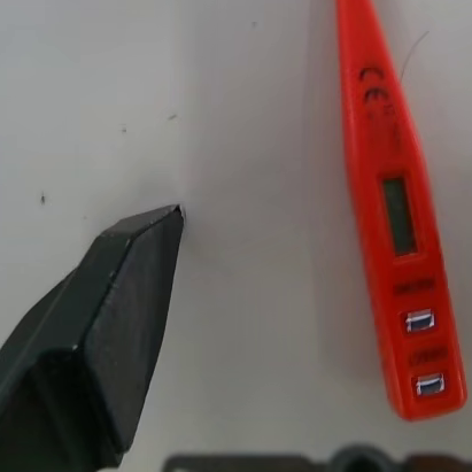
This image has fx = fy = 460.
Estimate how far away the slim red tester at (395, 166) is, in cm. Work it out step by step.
Physical size ~ 1.6 cm
Endpoints: (348, 176), (422, 162)
Size in the image = sqrt((422 - 348)**2 + (176 - 162)**2) = 75 px
Distance = focal length * physical size / size in the image = 460 * 1.6 / 75 = 9.8 cm
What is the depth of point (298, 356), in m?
0.107
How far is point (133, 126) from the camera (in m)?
0.104
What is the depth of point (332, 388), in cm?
10.8
